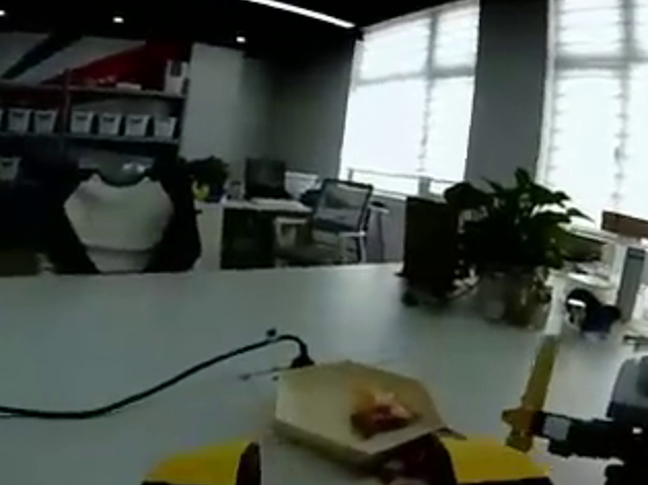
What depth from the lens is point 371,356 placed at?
0.71 metres

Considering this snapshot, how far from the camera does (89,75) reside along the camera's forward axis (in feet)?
13.67

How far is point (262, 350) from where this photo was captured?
68.3 cm

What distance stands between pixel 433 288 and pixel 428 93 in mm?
2668

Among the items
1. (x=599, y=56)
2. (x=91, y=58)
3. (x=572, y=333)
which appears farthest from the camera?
(x=91, y=58)

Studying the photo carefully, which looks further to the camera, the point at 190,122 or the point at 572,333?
the point at 190,122

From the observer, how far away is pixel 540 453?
0.44m

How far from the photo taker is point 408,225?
129.3 centimetres

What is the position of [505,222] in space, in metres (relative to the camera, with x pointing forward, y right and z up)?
(0.987, 0.438, 0.049)

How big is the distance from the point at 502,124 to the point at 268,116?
319.4 cm

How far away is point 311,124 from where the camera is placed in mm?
4823

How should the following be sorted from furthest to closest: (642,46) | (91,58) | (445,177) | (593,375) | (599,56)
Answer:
(91,58), (445,177), (599,56), (642,46), (593,375)

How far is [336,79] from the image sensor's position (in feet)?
14.59

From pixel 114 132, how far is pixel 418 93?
3.19 metres

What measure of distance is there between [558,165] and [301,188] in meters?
2.10

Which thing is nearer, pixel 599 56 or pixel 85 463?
pixel 85 463

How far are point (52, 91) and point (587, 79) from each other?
5007 millimetres

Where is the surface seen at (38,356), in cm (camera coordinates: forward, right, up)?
(52.4, -42.7, -16.5)

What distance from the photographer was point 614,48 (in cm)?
203.7

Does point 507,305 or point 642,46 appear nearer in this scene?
point 507,305

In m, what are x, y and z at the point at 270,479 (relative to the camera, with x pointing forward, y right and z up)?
(0.378, -0.055, -0.232)

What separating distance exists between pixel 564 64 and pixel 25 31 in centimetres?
534.6

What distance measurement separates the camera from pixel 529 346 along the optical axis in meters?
0.81
